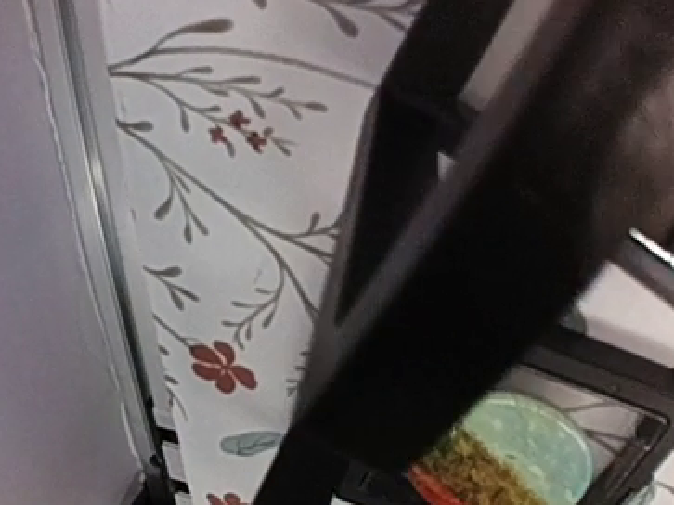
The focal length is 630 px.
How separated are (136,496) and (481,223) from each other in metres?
0.297

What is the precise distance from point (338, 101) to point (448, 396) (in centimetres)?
8.5

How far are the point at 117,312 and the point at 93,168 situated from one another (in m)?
0.061

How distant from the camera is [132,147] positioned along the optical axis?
0.135m

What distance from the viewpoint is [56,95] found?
0.620ft

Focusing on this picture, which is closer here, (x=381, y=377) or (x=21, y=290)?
(x=381, y=377)

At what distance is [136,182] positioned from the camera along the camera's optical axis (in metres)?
0.140

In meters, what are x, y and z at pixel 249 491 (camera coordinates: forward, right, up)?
(0.187, -0.026, -0.075)

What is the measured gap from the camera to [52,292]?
20.9 cm

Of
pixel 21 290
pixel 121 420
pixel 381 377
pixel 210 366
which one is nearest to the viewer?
pixel 381 377

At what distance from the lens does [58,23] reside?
17.5 cm

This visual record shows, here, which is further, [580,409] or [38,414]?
[38,414]

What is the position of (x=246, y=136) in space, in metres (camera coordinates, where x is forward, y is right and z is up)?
(0.127, -0.018, 0.024)

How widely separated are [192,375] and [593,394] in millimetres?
103

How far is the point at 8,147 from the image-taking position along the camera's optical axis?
6.96 inches

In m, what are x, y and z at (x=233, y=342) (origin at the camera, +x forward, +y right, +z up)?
(0.156, -0.026, -0.023)

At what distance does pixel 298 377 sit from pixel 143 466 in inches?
6.44

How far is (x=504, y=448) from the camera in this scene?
12.8cm

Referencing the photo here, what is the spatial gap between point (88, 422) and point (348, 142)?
0.601ft

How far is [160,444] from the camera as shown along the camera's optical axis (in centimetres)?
27.3

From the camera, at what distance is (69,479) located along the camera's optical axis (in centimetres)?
23.1

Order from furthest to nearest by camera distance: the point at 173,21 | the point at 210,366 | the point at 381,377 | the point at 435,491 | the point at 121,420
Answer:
1. the point at 121,420
2. the point at 210,366
3. the point at 435,491
4. the point at 173,21
5. the point at 381,377

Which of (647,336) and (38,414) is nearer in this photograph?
(647,336)
